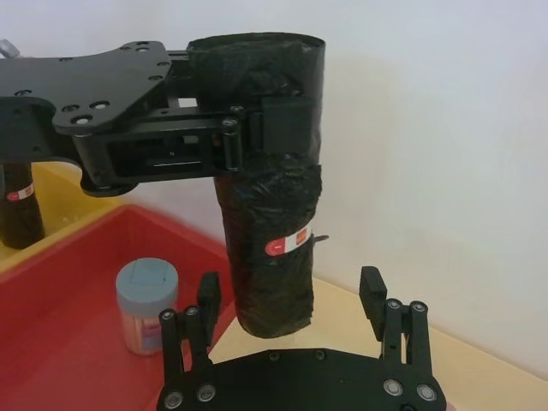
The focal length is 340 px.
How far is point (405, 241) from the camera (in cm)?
28.2
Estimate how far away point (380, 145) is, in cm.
25.6
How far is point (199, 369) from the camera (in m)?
0.093
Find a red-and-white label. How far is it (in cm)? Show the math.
Location: (282, 246)
Edges: (267, 253), (310, 231)
Apparent size = sqrt((310 - 267)**2 + (253 - 231)**2) = 48 px
Actual size ~ 2.2 cm
Distance = focal length * actual size / apparent size = 340 * 2.2 / 48 = 15.6 cm
